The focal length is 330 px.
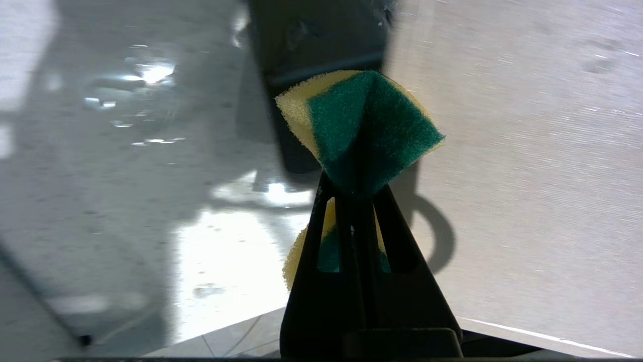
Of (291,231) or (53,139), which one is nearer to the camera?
(53,139)

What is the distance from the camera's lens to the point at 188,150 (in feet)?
0.60

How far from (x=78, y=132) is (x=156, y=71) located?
0.05 metres

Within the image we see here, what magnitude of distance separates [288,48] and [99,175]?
12.1 cm

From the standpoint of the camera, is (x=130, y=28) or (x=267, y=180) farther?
(x=267, y=180)

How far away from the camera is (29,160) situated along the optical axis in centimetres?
16.3

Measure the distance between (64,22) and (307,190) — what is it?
0.14 m

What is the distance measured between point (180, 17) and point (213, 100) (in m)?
0.04

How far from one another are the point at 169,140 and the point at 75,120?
43 mm

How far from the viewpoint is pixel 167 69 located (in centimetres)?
16.3

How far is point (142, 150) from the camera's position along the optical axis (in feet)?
0.58

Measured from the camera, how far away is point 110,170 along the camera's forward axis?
0.18 meters

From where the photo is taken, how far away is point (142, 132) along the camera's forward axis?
17.2 centimetres

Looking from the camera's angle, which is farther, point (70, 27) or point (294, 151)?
point (294, 151)

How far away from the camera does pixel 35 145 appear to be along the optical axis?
0.16 m

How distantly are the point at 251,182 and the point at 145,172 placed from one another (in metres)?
0.06

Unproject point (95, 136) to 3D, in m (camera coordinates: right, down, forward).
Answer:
(-0.115, -0.025, 0.167)

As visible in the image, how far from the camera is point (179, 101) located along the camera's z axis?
0.17m

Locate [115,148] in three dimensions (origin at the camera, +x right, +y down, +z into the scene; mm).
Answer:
(-108, -20, 172)

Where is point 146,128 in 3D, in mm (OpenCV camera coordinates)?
(-91, -30, 172)

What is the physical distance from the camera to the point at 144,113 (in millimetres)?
169
